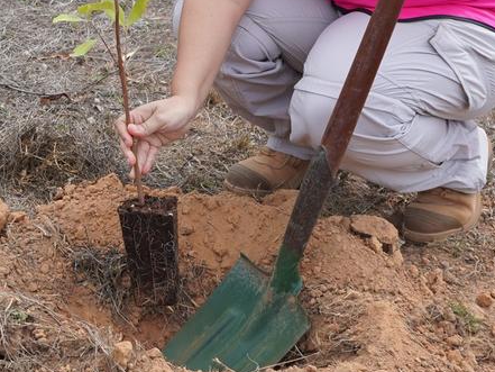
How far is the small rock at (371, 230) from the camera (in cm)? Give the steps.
Endpoints: (350, 217), (398, 243)
Actual size ≈ 13.8 cm
Size in pixels = √((398 - 350)² + (243 - 217)²) = 55 px
Focal length ≈ 1150 px
Distance from the camera = focal length · actual size / size in pixels = 1150 · 13.8 / 55 = 288.5 cm
